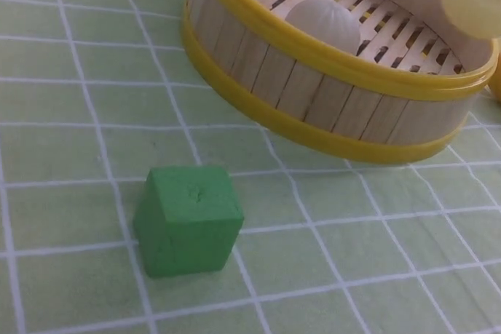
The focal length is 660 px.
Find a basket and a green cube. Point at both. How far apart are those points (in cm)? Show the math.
Basket: pixel (370, 105), depth ≈ 38.3 cm
Green cube: pixel (188, 218), depth ≈ 27.1 cm
Offset across the image ≈ 9.5 cm
Depth offset = 38.3 − 27.1 = 11.2 cm
Total distance = √(offset across the image² + depth offset²) = √(9.5² + 11.2²) = 14.7 cm
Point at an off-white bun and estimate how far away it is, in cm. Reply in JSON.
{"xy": [480, 9], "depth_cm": 44.9}
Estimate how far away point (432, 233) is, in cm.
37.6
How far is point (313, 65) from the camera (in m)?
0.370
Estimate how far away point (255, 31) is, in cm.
37.7
